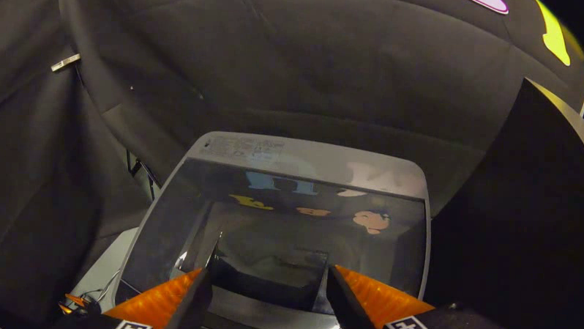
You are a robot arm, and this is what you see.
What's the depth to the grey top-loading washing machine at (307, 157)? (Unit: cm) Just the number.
32.7
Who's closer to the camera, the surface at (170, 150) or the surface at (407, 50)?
surface at (407, 50)
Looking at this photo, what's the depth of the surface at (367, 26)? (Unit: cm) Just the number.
40.5
